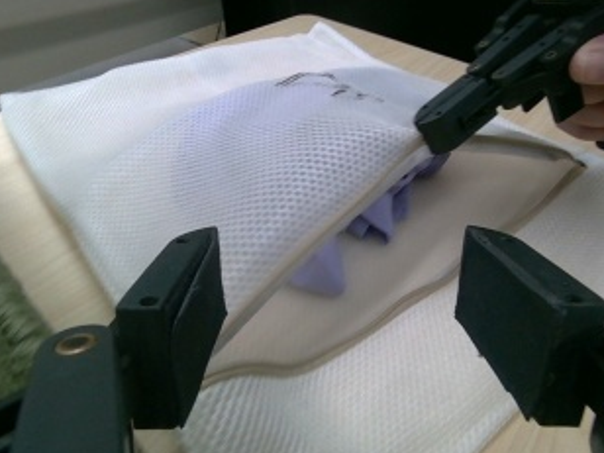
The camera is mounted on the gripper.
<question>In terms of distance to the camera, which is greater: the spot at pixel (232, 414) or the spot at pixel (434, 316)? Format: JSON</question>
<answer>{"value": "spot at pixel (434, 316)"}</answer>
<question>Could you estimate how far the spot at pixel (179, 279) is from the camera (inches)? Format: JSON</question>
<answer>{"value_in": 3.0}</answer>
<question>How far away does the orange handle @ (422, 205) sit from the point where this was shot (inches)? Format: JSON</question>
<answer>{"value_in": null}</answer>
